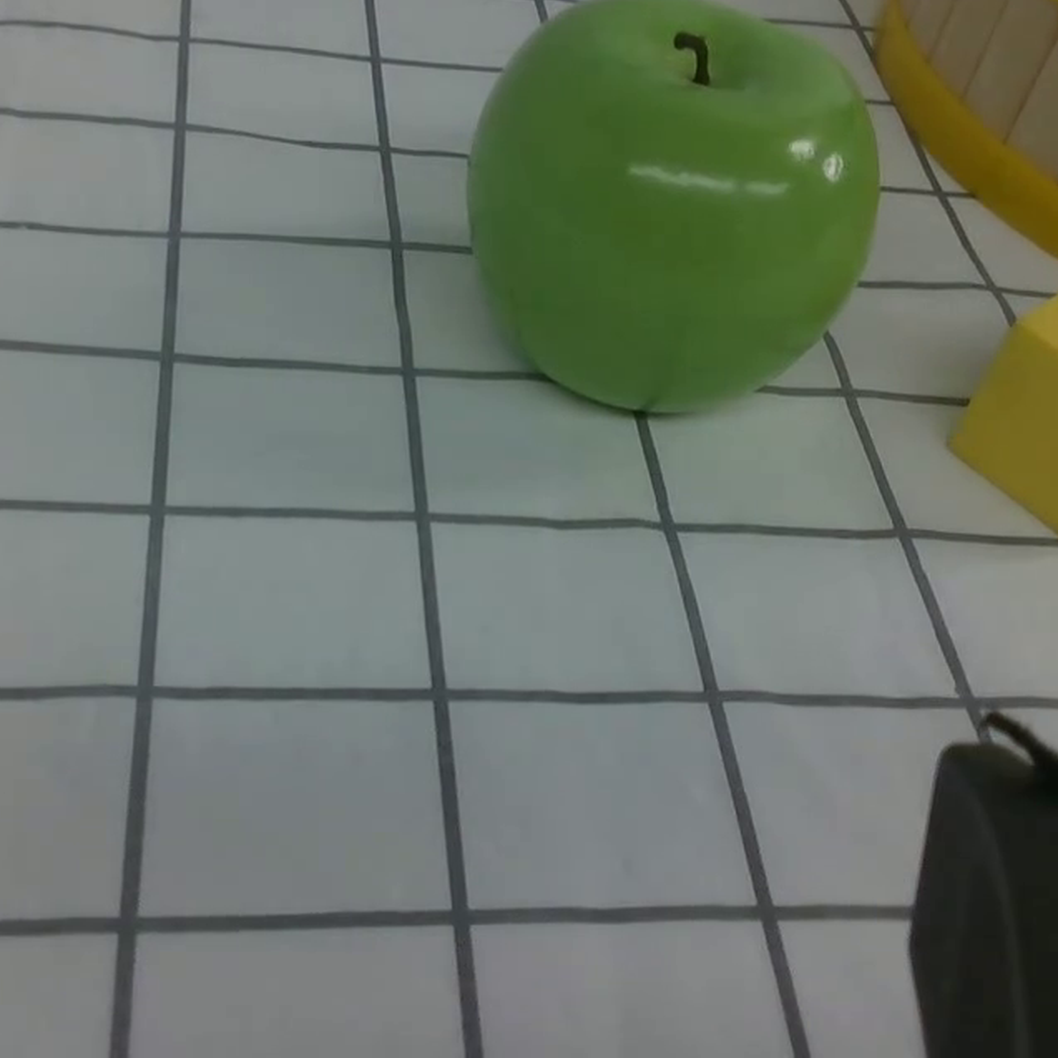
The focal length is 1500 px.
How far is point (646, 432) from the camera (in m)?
0.301
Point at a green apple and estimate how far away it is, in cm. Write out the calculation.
Location: (676, 155)
Edges: (602, 400), (732, 11)
Size in the image = √((732 − 602)² + (400 − 11)²) = 410 px
Actual size ≈ 7.7 cm
Depth = focal length × actual size ÷ size in the image = 1500 × 7.7 ÷ 410 = 28.2 cm
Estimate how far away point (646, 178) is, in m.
0.260
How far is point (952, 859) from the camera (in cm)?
11.0
